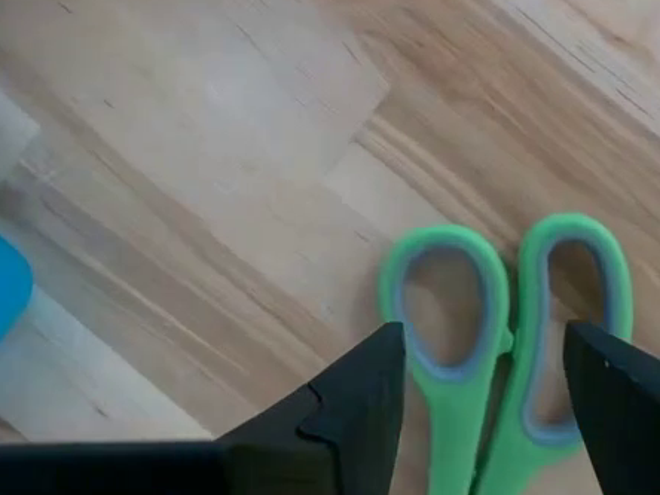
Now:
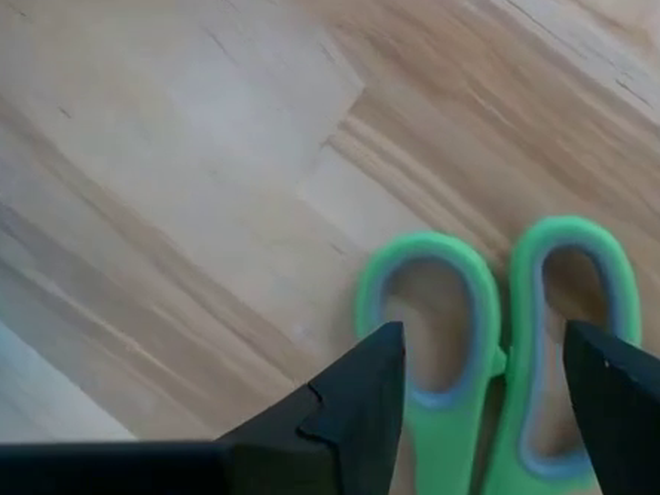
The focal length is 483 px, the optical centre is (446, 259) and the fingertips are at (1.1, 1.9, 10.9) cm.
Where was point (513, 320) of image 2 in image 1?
[521, 305]
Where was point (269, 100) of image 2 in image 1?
[299, 97]
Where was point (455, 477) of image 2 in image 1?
[465, 443]
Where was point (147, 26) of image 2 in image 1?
[182, 21]
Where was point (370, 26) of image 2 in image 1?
[395, 31]
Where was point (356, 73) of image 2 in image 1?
[381, 75]
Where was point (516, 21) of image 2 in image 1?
[530, 34]
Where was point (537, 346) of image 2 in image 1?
[542, 330]
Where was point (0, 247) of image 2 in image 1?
[45, 225]
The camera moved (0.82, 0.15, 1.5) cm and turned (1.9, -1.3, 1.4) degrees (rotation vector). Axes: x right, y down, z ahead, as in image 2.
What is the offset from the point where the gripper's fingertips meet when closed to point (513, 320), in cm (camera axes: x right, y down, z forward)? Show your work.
In image 1: (521, 305)
Lens distortion: small
Corrected for the turn = (521, 305) rotated by (-1.9, 1.3, -1.4) degrees = (534, 319)
Shift in x = 534 - 513 = 21 px
Pixels from centre = 534 - 446 = 88 px
Depth = (focal length * move right - pixels from centre * move ahead) / shift = (483 * 0.82 - 88 * 1.5) / 21 = (396.06 - 132) / 21 = 264.06 / 21 = 12.6 cm
Right of the camera = (x - centre x) * depth / focal length = (513 - 446) * 12.6 / 483 = 1.7 cm
Down from the camera = (y - centre y) * depth / focal length = (320 - 259) * 12.6 / 483 = 1.6 cm
Offset = (right, down, depth) - fingertips = (1.7, 1.6, 12.6) - (1.1, 1.9, 10.9) = (0.6, -0.3, 1.7) cm
Is that point where the fingertips would close? no
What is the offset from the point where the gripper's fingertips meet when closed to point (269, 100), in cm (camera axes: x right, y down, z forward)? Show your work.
In image 1: (299, 97)
Lens distortion: small
Corrected for the turn = (299, 97) rotated by (-1.9, 1.3, -1.4) degrees = (309, 119)
Shift in x = 309 - 269 = 40 px
Pixels from centre = 309 - 446 = -137 px
Depth = (focal length * move right - pixels from centre * move ahead) / shift = (483 * 0.82 - (-137) * 1.5) / 40 = (396.06 - (-205.5)) / 40 = 601.56 / 40 = 15.0 cm
Right of the camera = (x - centre x) * depth / focal length = (269 - 446) * 15.0 / 483 = -5.5 cm
Down from the camera = (y - centre y) * depth / focal length = (100 - 259) * 15.0 / 483 = -4.9 cm
Offset = (right, down, depth) - fingertips = (-5.5, -4.9, 15.0) - (1.1, 1.9, 10.9) = (-6.6, -6.8, 4.1) cm
Is that point where the fingertips would close? no
